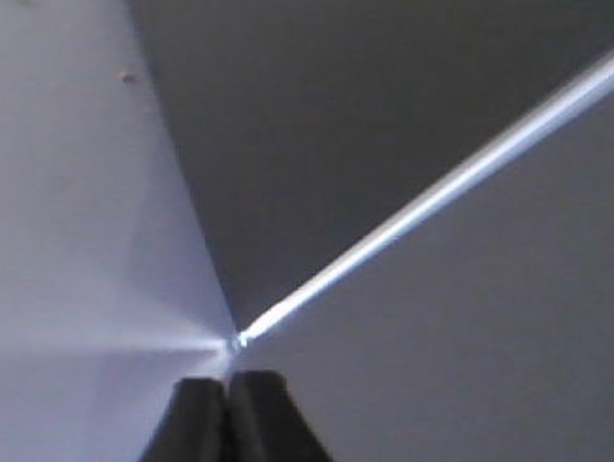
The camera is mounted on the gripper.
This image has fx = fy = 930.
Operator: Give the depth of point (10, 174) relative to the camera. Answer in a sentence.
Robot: The distance between the lens and point (10, 174) is 114 cm.
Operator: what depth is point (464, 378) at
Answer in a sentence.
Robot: Seen from the camera, point (464, 378) lies at a depth of 64 cm.
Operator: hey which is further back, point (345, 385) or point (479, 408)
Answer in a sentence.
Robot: Of point (345, 385) and point (479, 408), the one with the larger depth is point (345, 385).
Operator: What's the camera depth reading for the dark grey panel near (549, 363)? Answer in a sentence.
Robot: The camera is separated from the dark grey panel near (549, 363) by 57 cm.
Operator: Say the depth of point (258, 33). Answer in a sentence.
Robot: The depth of point (258, 33) is 91 cm.
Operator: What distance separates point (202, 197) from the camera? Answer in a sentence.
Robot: Point (202, 197) is at a depth of 113 cm.
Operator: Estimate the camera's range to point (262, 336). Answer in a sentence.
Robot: The camera sees point (262, 336) at a depth of 101 cm.
